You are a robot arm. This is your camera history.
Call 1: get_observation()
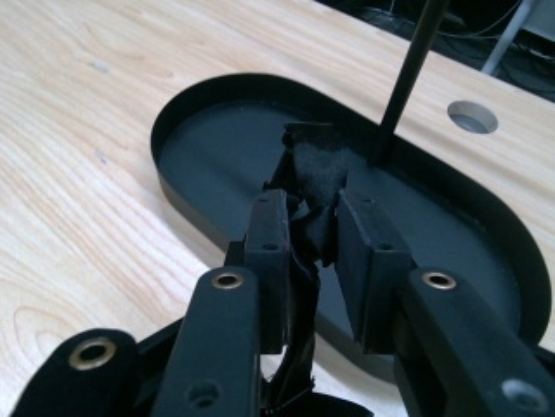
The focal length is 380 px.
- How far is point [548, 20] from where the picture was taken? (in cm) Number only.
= 130
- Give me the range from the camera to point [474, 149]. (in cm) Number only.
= 34
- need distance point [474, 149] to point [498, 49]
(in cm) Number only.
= 136
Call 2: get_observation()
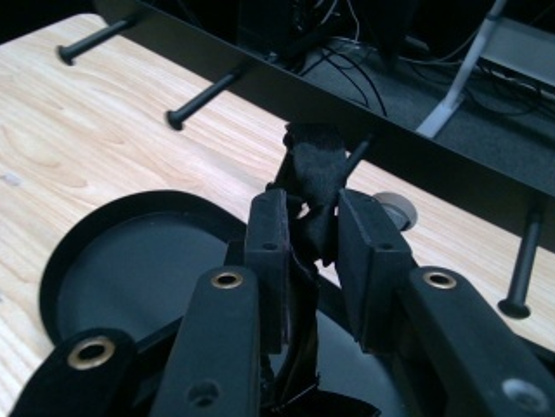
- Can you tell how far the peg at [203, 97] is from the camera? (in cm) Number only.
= 15
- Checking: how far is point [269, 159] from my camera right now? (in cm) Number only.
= 41
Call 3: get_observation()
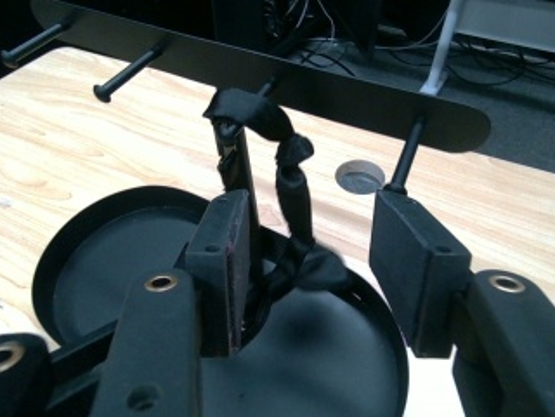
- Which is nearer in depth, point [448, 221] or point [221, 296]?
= point [221, 296]
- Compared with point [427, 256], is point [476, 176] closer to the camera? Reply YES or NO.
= NO
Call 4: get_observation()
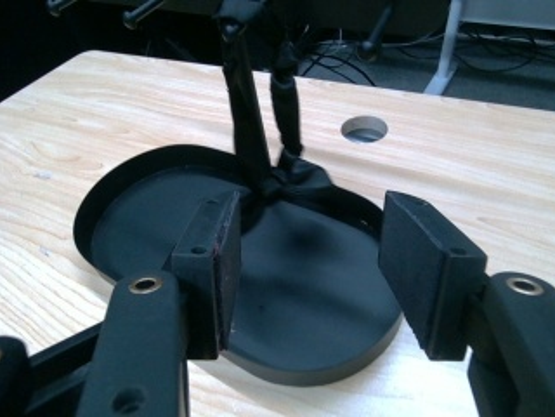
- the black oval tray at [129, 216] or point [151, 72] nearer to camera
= black oval tray at [129, 216]
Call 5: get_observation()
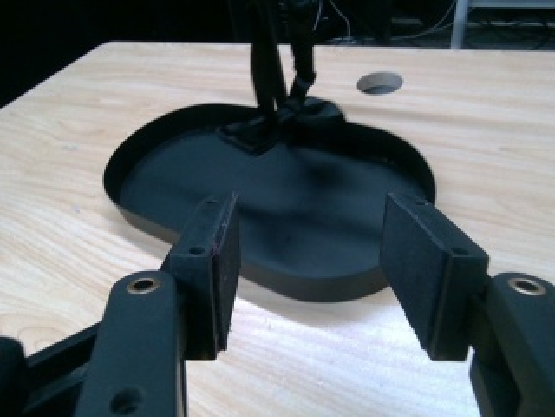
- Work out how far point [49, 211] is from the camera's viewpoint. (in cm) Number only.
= 37
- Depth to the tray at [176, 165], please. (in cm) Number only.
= 38
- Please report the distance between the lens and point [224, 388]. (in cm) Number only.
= 22
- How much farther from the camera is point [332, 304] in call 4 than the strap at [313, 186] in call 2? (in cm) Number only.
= 16
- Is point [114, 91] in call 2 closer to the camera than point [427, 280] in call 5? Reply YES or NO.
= NO
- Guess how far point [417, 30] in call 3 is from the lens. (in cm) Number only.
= 178
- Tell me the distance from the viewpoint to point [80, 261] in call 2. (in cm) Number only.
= 31
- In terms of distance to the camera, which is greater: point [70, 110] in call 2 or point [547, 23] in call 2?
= point [547, 23] in call 2
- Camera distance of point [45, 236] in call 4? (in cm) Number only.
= 37
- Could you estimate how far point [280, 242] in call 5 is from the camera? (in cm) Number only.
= 28
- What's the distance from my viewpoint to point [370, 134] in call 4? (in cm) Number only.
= 42
